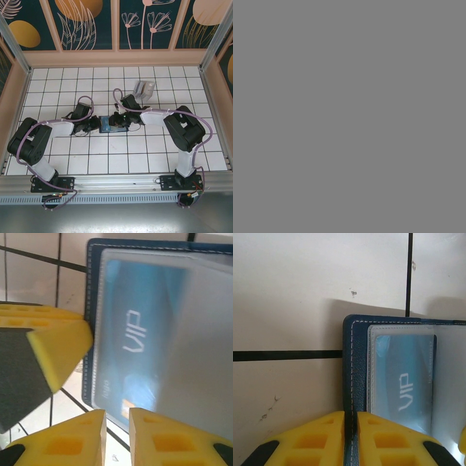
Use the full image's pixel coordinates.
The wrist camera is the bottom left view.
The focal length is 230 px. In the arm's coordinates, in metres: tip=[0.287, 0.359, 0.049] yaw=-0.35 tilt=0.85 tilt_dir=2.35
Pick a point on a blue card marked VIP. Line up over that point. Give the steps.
Blue card marked VIP: pixel (136, 332)
Where the gripper would land: (154, 402)
Offset right in the picture ≈ -0.008 m
Offset up in the picture ≈ 0.032 m
Picture right, in the arm's axes = (cos(yaw), sin(yaw)) = (cos(-0.35), sin(-0.35)) = (0.939, -0.343)
Picture up, in the arm's axes = (-sin(yaw), cos(yaw)) = (0.343, 0.939)
Move = offset right × picture right + offset up × picture up = -0.008 × (0.939, -0.343) + 0.032 × (0.343, 0.939) = (0.003, 0.033) m
Goal = tip + move = (0.287, 0.359) + (0.003, 0.033) = (0.290, 0.392) m
Length of the move = √(0.003² + 0.033²) = 0.033 m
Lined up before moving (within 0.02 m)? 0.033 ≥ 0.02, so no
